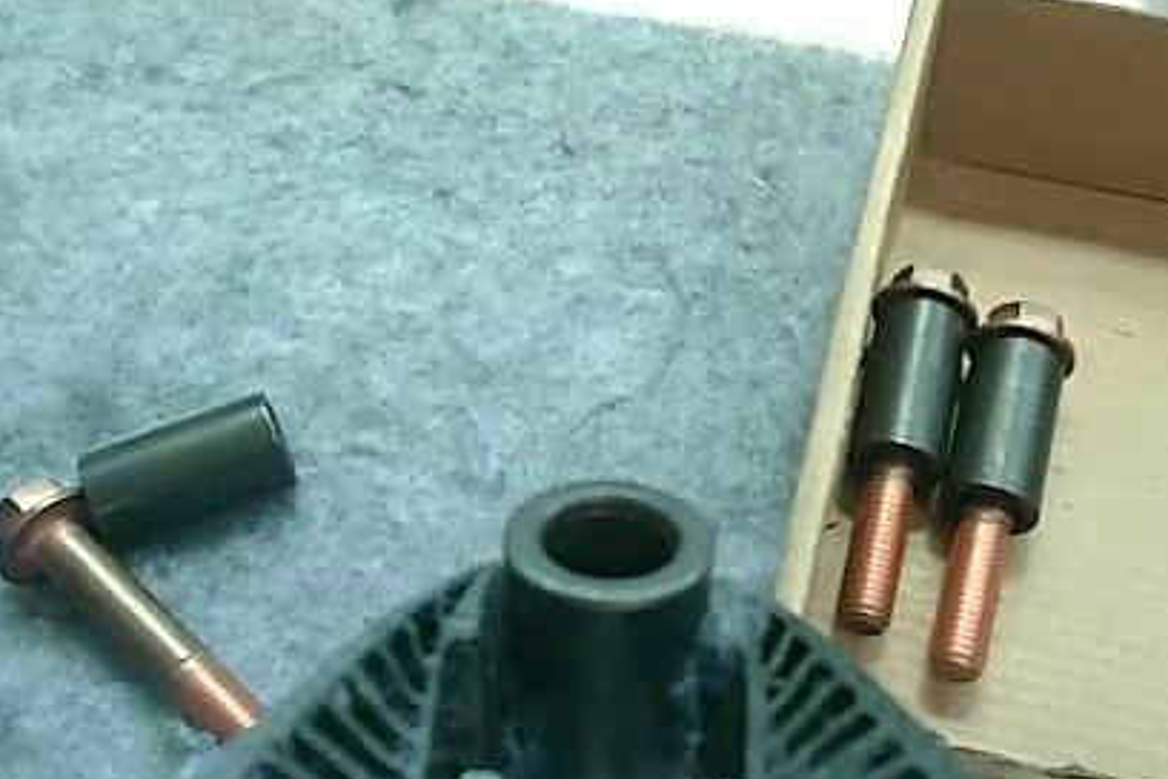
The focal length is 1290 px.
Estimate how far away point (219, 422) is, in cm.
23.6
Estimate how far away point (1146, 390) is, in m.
0.261
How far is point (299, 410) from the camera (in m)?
0.254
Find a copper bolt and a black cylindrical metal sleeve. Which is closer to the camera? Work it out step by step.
Copper bolt: at (38, 525), depth ≈ 22.3 cm
Black cylindrical metal sleeve: at (596, 611), depth ≈ 10.9 cm
Compare the depths: 10.9 < 22.3
Answer: black cylindrical metal sleeve
